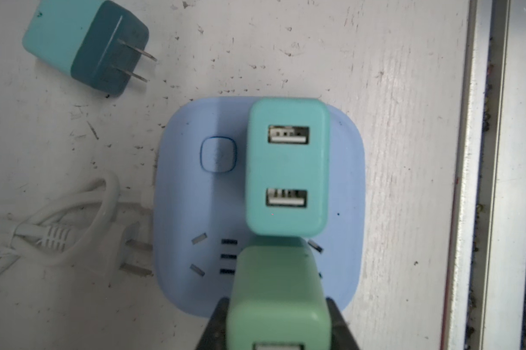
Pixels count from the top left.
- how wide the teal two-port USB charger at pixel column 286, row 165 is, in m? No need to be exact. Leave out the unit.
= 0.03
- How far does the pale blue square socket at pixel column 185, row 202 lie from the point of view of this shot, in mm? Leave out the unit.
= 133
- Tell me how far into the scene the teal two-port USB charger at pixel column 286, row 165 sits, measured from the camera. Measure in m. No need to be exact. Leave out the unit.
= 0.09
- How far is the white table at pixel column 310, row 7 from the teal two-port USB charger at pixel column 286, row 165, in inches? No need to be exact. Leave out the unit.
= 4
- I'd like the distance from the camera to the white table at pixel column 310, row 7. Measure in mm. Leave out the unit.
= 165
